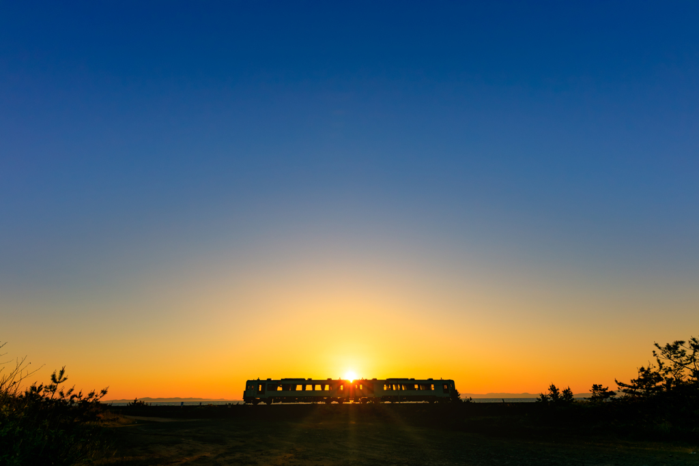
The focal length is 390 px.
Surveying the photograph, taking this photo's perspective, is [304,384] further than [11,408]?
Yes

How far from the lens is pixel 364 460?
12.8 meters

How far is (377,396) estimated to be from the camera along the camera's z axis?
4519cm

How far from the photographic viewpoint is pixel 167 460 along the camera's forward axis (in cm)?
1214

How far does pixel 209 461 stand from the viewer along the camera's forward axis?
12.3 m

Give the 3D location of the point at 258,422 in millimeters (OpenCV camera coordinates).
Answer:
(-6202, 12915, 26812)

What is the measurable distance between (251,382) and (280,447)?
32.5 metres

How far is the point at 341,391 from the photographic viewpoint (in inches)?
1777

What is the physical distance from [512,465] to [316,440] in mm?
9077

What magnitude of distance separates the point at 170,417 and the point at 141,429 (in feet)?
49.8

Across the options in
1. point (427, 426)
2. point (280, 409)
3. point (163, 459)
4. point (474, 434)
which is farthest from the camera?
point (280, 409)

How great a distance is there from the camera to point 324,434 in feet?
65.7

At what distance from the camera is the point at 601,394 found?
86.7 feet

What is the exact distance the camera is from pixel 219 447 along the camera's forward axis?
15.2 m

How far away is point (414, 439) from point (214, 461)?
989 cm

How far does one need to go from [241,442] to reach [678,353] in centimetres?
2394

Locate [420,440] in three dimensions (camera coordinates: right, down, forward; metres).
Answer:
(3.23, 9.50, 18.03)

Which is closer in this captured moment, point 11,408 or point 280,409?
point 11,408

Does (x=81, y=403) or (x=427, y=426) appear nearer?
(x=81, y=403)

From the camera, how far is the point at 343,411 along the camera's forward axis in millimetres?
33719

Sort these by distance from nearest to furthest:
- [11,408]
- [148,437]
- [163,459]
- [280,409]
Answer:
[11,408] < [163,459] < [148,437] < [280,409]

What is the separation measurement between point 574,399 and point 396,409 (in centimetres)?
1419

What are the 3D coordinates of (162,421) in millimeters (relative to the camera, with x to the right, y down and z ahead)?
(-13697, 13771, 28797)
